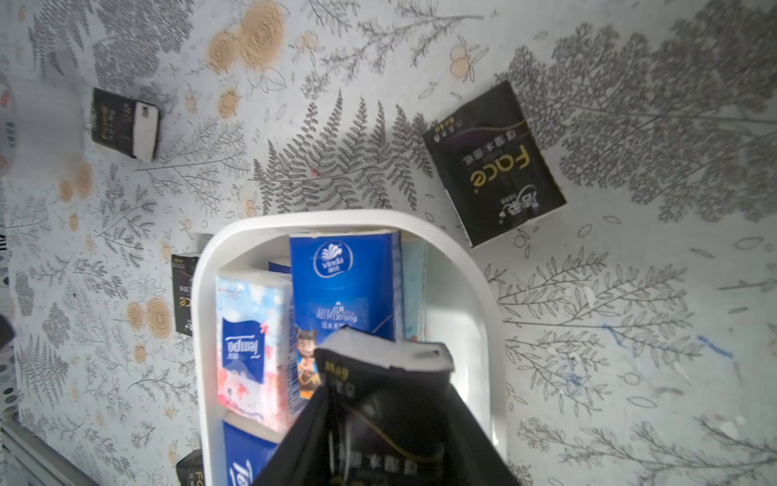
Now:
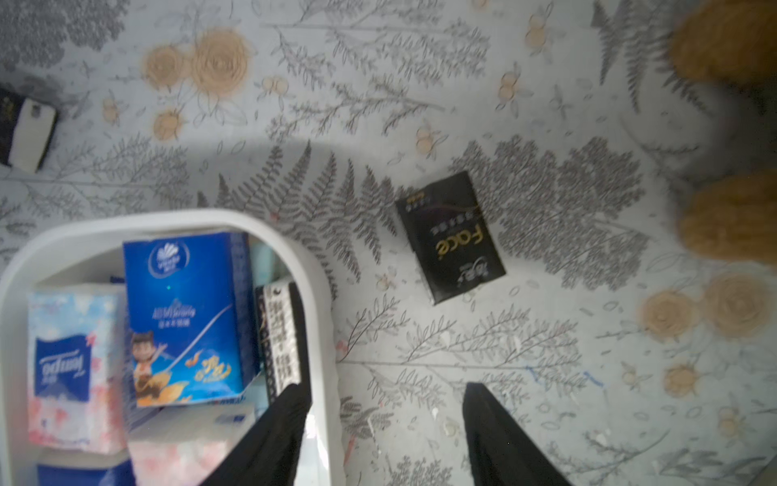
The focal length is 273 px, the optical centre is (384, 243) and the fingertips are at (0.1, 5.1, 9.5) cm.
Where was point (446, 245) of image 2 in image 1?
[483, 175]
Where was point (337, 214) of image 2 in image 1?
[371, 162]
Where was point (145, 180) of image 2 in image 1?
[217, 156]
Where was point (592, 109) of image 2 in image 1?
out of view
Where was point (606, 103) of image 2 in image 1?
out of view
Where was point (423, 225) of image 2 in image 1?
[455, 156]
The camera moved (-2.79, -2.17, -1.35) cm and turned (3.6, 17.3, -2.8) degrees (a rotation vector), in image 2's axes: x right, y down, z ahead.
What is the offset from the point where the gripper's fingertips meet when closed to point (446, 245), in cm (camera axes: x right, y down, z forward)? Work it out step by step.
Match in image 1: (483, 175)
Lens distortion: small
Corrected for the turn = (483, 175) rotated by (-3.6, -17.3, 2.8) degrees = (398, 199)
Shift in x = 398 - 446 = -48 px
Pixels from centre = 398 - 384 = 14 px
Depth = (focal length · move right - pixels from centre · move ahead) / shift = (273 · (-2.79) - 14 · (-1.35)) / (-48) = (-761.67 - (-18.9)) / (-48) = -742.77 / (-48) = 15.5 cm
Right of the camera = (x - centre x) · depth / focal length = (446 - 384) · 15.5 / 273 = 3.5 cm
Down from the camera = (y - centre y) · depth / focal length = (245 - 243) · 15.5 / 273 = 0.1 cm
Offset = (right, down, depth) - fingertips = (3.5, 0.1, 15.5) - (0.1, 5.1, 9.5) = (3.4, -5.0, 6.0) cm
Would closing now pinch that exact spot? no
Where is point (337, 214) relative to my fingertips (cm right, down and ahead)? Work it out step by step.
Match in image 1: (371, 162)
Lens distortion: small
Corrected for the turn = (371, 162) rotated by (-3.6, -17.3, 2.8) degrees = (289, 174)
Shift in x = 289 - 337 = -48 px
Pixels from centre = 289 - 384 = -95 px
Depth = (focal length · move right - pixels from centre · move ahead) / shift = (273 · (-2.79) - (-95) · (-1.35)) / (-48) = (-761.67 - 128.25) / (-48) = -889.92 / (-48) = 18.5 cm
Right of the camera ≈ -3.2 cm
Down from the camera ≈ -1.8 cm
Offset = (right, down, depth) - fingertips = (-3.2, -1.8, 18.5) - (0.1, 5.1, 9.5) = (-3.3, -6.9, 9.0) cm
Would closing now pinch that exact spot? no
